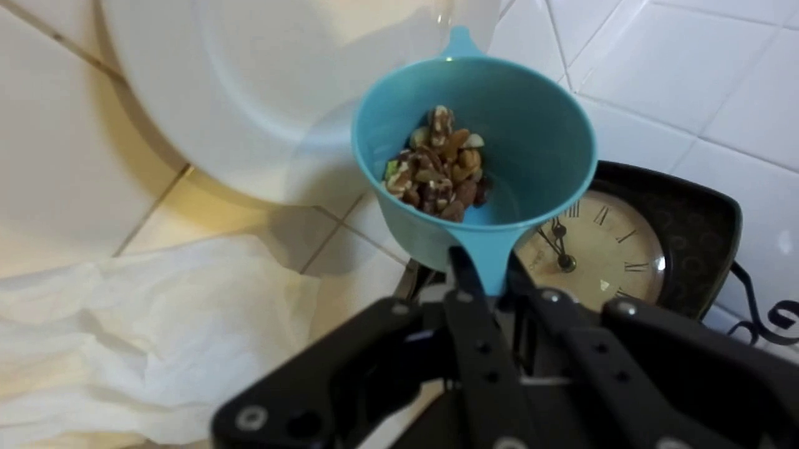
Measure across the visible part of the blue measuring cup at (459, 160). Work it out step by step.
Physical span ~ 9.3 cm
Opposite edges: (395, 239), (534, 71)
Span in the image = sqrt((534 - 395)**2 + (239 - 71)**2) = 218 px
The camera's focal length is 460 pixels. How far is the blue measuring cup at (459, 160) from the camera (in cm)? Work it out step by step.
Distance = focal length * physical span / span in the image = 460 * 9.3 / 218 = 19.6 cm
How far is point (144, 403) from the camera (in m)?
0.23
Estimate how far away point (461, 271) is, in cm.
14.7
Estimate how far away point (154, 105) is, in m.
0.19
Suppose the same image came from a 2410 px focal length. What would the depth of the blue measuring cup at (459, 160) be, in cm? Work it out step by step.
Distance = focal length * physical span / span in the image = 2410 * 9.3 / 218 = 102.8 cm
